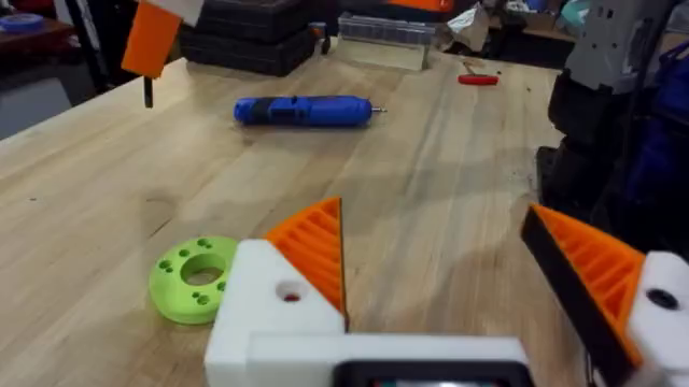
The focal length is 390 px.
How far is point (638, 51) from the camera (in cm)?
34.2
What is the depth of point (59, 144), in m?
0.538
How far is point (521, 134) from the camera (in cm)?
61.6
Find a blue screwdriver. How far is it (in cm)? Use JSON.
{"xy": [324, 111], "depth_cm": 57.9}
